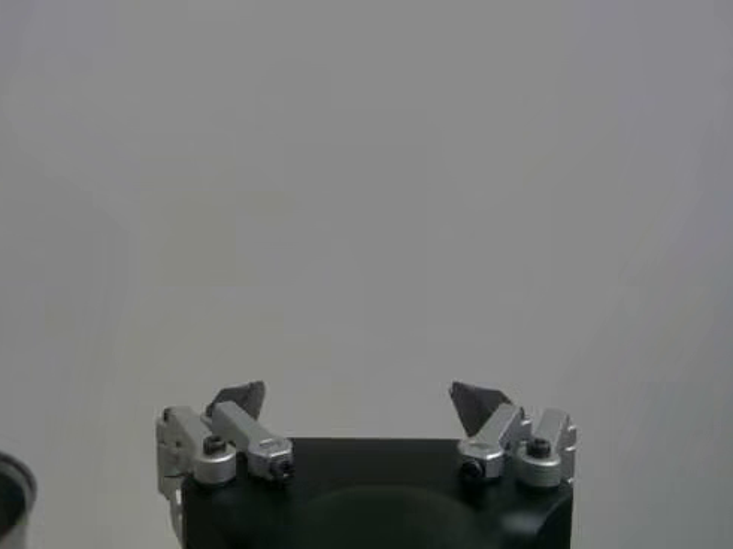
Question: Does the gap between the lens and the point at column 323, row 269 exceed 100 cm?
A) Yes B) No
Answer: B

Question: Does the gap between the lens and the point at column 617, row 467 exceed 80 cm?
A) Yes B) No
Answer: B

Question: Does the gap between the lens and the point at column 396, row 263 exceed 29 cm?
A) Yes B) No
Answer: A

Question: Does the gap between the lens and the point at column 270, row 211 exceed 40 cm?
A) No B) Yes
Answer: B

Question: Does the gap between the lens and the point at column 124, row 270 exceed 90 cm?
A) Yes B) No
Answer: B

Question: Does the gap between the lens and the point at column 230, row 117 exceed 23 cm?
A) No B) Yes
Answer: B

